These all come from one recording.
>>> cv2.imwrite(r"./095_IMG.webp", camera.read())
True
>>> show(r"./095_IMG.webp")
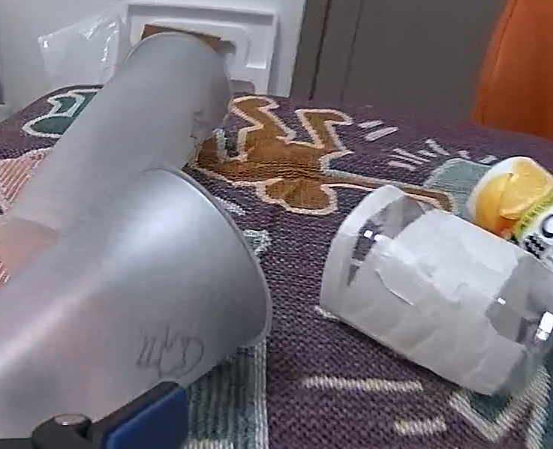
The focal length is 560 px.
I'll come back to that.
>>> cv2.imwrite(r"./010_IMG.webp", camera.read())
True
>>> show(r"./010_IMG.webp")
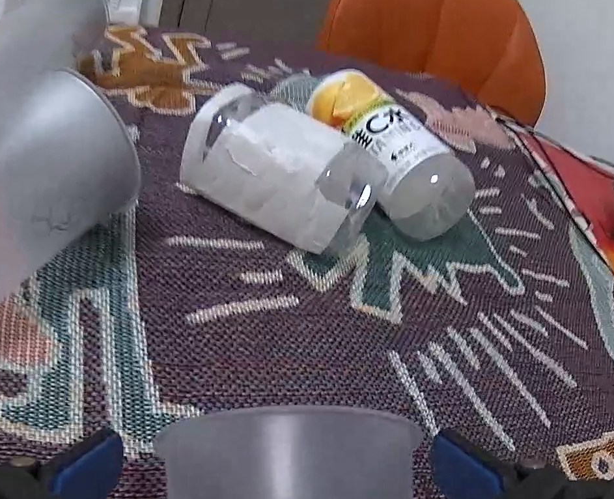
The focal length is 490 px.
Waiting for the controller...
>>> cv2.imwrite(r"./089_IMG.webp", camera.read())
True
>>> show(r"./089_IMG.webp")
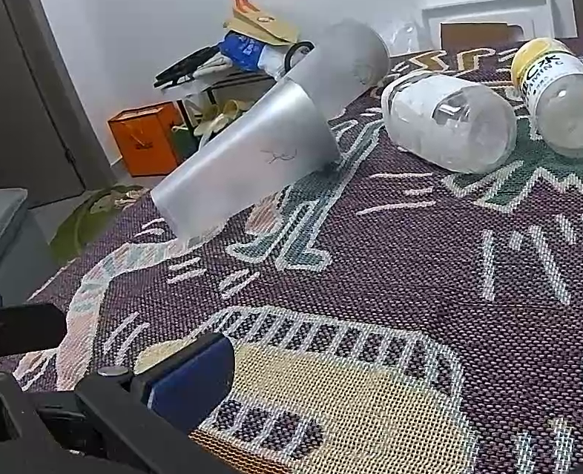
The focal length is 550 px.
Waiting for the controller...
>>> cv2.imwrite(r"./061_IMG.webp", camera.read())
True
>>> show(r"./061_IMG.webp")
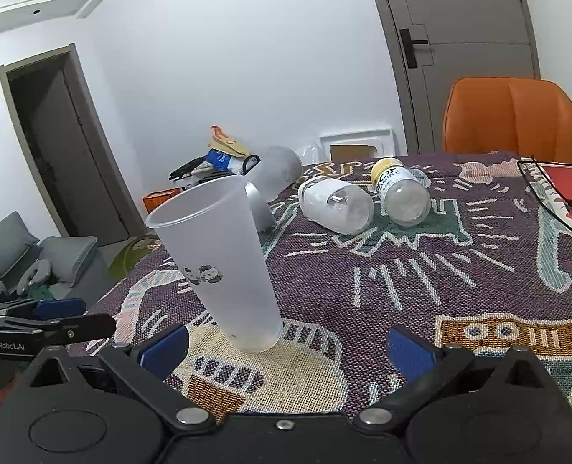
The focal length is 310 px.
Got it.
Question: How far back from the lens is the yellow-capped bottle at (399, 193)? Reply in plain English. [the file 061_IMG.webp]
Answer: Looking through the camera, the yellow-capped bottle at (399, 193) is about 0.376 m away.

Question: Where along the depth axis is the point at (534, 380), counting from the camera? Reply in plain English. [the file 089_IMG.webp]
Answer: The camera sees the point at (534, 380) at a depth of 0.229 m.

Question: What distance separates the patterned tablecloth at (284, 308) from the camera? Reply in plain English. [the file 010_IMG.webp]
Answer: In camera coordinates, the patterned tablecloth at (284, 308) has a depth of 0.244 m.

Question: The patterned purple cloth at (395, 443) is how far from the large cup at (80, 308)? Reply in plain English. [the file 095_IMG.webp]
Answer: From the large cup at (80, 308) to the patterned purple cloth at (395, 443) it is 0.135 m.

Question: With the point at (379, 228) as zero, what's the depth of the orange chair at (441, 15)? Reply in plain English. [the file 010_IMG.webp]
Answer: With the point at (379, 228) set to zero depth, the orange chair at (441, 15) sits at 0.466 m.

